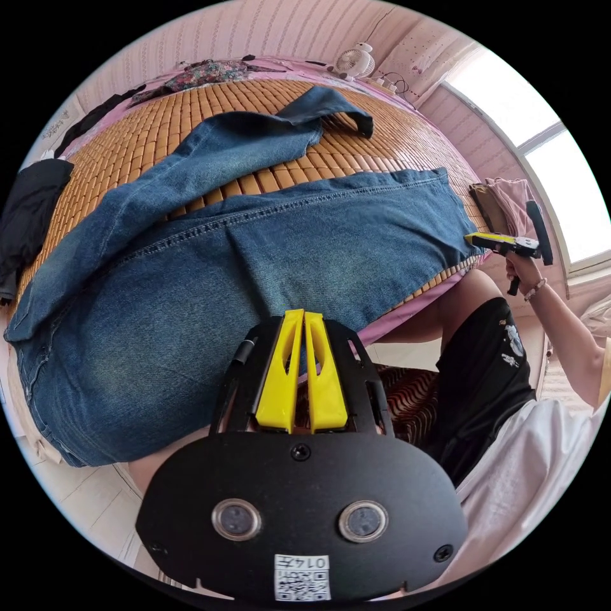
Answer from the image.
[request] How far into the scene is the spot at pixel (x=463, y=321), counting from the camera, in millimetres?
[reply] The camera is 315 mm from the spot at pixel (x=463, y=321).
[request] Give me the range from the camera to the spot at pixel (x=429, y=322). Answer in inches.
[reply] 18.4 in.
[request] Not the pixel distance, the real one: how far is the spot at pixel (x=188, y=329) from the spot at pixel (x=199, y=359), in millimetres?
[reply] Around 32 mm, point to point.
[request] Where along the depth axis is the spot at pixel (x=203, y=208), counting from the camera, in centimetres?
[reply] Roughly 16.9 cm from the viewpoint.
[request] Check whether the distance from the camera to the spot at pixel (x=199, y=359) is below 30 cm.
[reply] Yep.
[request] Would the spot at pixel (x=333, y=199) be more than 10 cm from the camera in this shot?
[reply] Yep.
